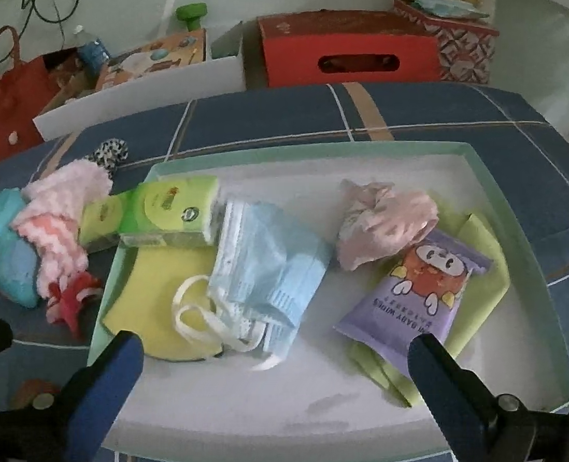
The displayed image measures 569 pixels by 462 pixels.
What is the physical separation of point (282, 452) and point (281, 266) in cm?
10.8

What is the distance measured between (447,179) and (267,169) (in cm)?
16.6

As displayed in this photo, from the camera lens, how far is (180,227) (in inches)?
7.32

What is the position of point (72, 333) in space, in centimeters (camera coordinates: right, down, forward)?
(-15.6, 7.5, 18.9)

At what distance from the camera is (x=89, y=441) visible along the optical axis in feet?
0.191

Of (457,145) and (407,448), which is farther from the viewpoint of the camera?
(457,145)

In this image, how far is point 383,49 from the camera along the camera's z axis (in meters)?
0.490

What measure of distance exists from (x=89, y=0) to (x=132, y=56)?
0.259 metres

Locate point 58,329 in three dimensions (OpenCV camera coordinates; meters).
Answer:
(-0.185, 0.080, 0.205)

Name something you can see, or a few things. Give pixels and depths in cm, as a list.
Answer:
- green tissue pack [169, 212]: 19.2 cm
- yellow cloth [159, 284]: 18.7 cm
- purple wipes pack [418, 294]: 17.3 cm
- white tray [319, 414]: 15.9 cm

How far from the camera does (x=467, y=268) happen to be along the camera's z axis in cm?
17.0

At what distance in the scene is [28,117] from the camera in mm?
449

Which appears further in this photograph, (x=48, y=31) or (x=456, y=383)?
(x=48, y=31)

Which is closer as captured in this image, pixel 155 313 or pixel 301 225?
pixel 155 313

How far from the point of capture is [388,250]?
0.171 m

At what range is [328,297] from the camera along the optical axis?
0.680 feet

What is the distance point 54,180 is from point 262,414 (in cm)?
25.6

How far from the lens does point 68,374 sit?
0.589 ft
